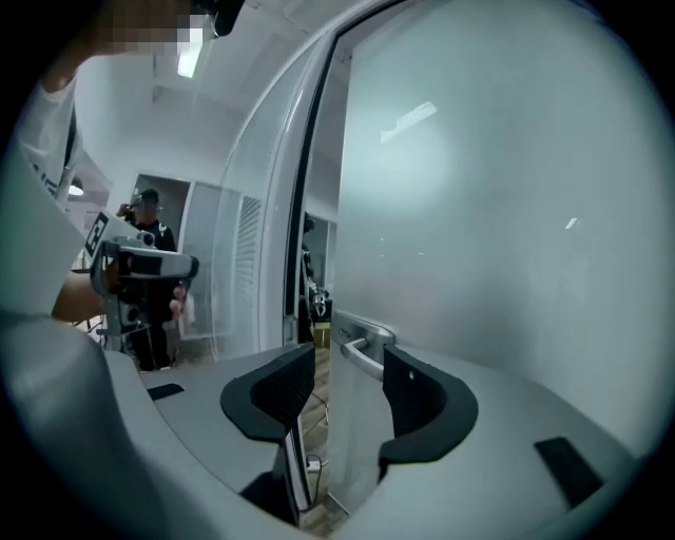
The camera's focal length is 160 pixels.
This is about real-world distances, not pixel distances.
distance from pixel [457, 343] to pixel [401, 166] is roughly 29.9 centimetres
Depth-wise, pixel [394, 236] exceeds pixel [459, 251] by 7.5 centimetres.
The range from the camera to pixel [435, 252] is 20.7 centimetres.
Pixel [401, 166] is at a depth of 25.2 centimetres.
The distance from the camera to pixel [361, 180] comes out to 32.4 centimetres.
